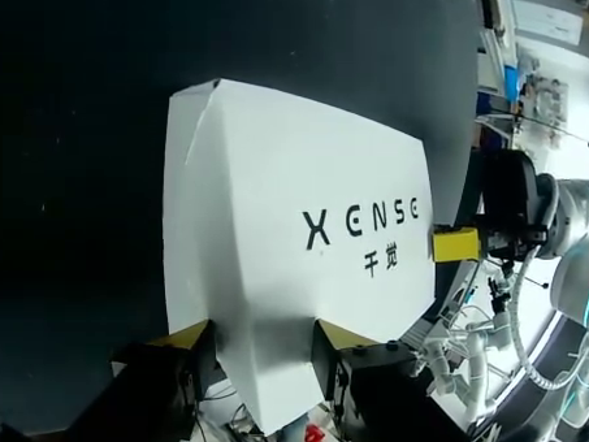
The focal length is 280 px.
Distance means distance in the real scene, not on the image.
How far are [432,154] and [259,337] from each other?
36.0cm

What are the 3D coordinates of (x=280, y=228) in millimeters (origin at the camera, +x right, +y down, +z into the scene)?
(-6, 3, 108)

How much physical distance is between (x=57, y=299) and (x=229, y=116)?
0.396 ft

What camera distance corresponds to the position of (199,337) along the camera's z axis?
0.092m

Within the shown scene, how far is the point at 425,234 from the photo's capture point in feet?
0.755

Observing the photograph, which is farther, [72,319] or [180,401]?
[72,319]

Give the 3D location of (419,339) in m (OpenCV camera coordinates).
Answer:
(0.885, 0.807, 1.634)

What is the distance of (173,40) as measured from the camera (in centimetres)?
9.9

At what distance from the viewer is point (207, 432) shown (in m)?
0.920

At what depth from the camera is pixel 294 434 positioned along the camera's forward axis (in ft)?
4.576

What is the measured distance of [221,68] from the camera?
121 mm

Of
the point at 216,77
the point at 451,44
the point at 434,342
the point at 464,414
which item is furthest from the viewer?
the point at 464,414

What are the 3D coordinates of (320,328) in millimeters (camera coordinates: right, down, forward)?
(12, 45, 109)

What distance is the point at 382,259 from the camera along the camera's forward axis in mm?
168

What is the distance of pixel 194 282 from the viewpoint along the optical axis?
11.4cm

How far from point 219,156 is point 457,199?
0.623 m

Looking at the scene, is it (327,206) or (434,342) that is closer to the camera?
(327,206)

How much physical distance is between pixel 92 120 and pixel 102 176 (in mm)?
26

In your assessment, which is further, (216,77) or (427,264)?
(427,264)

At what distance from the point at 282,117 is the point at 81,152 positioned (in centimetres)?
8.8

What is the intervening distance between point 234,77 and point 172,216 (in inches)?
3.10

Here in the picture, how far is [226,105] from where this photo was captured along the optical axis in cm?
9.0

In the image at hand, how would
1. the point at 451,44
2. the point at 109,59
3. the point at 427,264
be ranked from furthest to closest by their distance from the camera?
the point at 451,44, the point at 427,264, the point at 109,59
